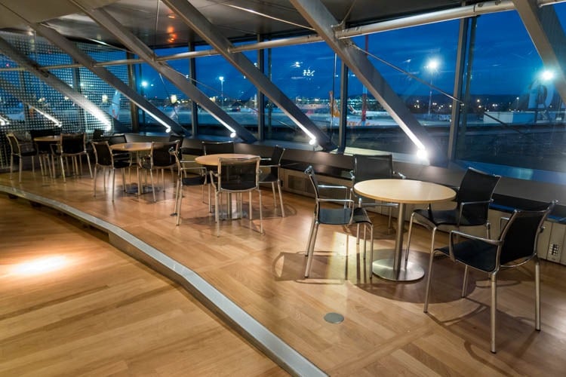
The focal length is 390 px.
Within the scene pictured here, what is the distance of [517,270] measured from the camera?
369cm

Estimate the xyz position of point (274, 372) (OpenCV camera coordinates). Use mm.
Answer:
(-53, 1120, 2369)

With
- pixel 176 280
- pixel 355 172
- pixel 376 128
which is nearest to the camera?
pixel 176 280

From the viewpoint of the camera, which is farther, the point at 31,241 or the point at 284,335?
the point at 31,241

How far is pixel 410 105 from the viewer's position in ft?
18.1

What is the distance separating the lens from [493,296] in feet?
8.13

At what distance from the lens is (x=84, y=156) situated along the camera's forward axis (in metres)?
10.0

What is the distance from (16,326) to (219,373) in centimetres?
173

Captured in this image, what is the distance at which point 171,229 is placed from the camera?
4812mm

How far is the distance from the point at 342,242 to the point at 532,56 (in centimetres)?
308

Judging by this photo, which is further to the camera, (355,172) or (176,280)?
(355,172)

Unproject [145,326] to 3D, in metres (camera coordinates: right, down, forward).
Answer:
(-1.02, 1.02, 2.90)

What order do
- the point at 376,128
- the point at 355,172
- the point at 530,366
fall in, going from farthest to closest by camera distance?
the point at 376,128, the point at 355,172, the point at 530,366

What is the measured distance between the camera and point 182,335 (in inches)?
109

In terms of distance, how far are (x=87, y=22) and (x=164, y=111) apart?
8.79 ft

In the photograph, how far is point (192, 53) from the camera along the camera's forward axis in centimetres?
620

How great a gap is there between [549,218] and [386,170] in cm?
164

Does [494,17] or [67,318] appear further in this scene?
[494,17]

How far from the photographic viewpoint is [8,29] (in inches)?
322

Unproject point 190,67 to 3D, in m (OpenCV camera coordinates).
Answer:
(-2.04, -2.67, 8.59)

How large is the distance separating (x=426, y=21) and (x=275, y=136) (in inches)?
182

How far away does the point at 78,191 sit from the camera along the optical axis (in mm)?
6801

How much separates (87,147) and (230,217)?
19.5 feet
